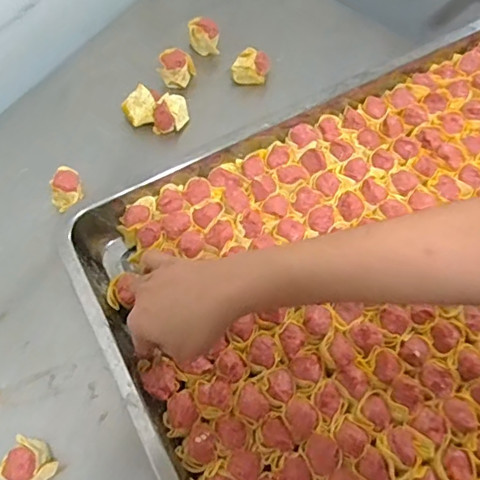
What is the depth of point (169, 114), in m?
0.577
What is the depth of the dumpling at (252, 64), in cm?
62.4
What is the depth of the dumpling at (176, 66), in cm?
61.5
